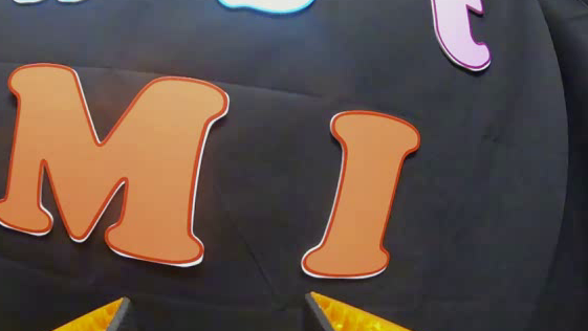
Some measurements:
Input: how far apart the spot at x=266, y=195 and the spot at x=72, y=36
In mm, please. A rough figure will do. Say it as you would aloud.
Output: four hundred sixteen millimetres
Input: Depth reading at the spot at x=125, y=279 (mm)? A rough figure will do. Say it as you would aloud.
Output: four hundred thirty-four millimetres
Input: Estimate how far from the lens the spot at x=469, y=305 is. In mm, please. A rough figure will do. Say it as you would aloud.
Output: six hundred millimetres
Input: How far away from the viewer does the spot at x=310, y=195 sit (mm)? A rough figure will do. Say it as you would aloud.
Output: four hundred ninety-one millimetres
